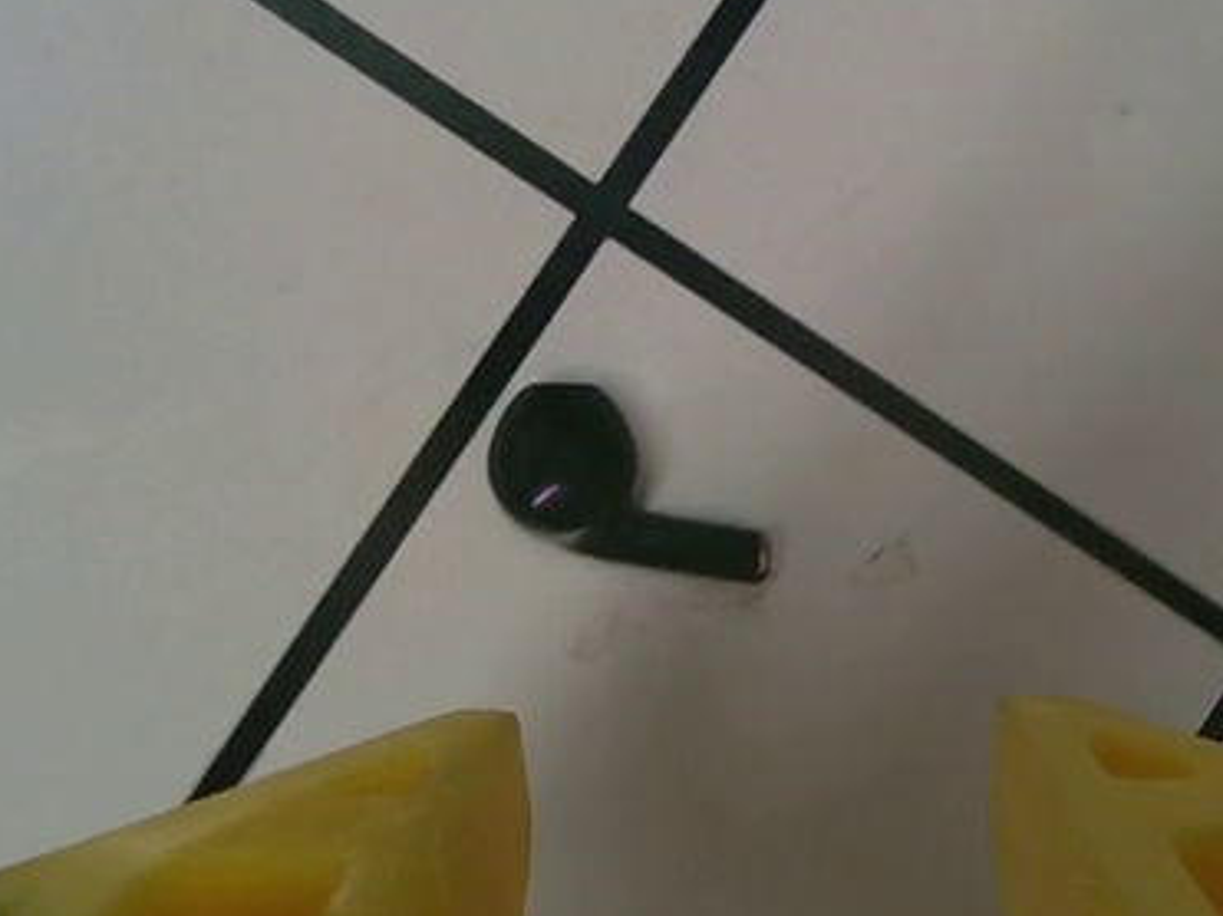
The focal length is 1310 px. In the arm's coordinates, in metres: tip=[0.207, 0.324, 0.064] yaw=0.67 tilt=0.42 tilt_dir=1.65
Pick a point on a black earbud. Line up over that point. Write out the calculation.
Black earbud: pixel (562, 439)
Spot straight below the gripper: (636, 554)
Gap right in the image ≈ -0.008 m
Gap up in the image ≈ 0.013 m
Image right, in the arm's axes = (cos(yaw), sin(yaw)) = (cos(0.67), sin(0.67)) = (0.784, 0.621)
Image up, in the arm's axes = (-sin(yaw), cos(yaw)) = (-0.621, 0.784)
Move = gap right × image right + gap up × image up = -0.008 × (0.784, 0.621) + 0.013 × (-0.621, 0.784) = (-0.014, 0.005) m
Target = tip + move = (0.207, 0.324) + (-0.014, 0.005) = (0.193, 0.329) m
Distance to move = √((-0.014)² + 0.005²) = 0.015 m
Lined up before moving (within 0.02 m)? 0.015 < 0.02, so yes
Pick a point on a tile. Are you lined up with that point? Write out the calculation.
Tile: pixel (766, 881)
Spot straight below the gripper: (636, 554)
Gap right in the image ≈ 0.015 m
Gap up in the image ≈ -0.042 m
Image right, in the arm's axes = (cos(yaw), sin(yaw)) = (cos(0.67), sin(0.67)) = (0.784, 0.621)
Image up, in the arm's axes = (-sin(yaw), cos(yaw)) = (-0.621, 0.784)
Move = gap right × image right + gap up × image up = 0.015 × (0.784, 0.621) + (-0.042) × (-0.621, 0.784) = (0.038, -0.024) m
Target = tip + move = (0.207, 0.324) + (0.038, -0.024) = (0.245, 0.300) m
Distance to move = √(0.038² + (-0.024)²) = 0.045 m
Lined up (within 0.02 m)? 0.045 ≥ 0.02, so no
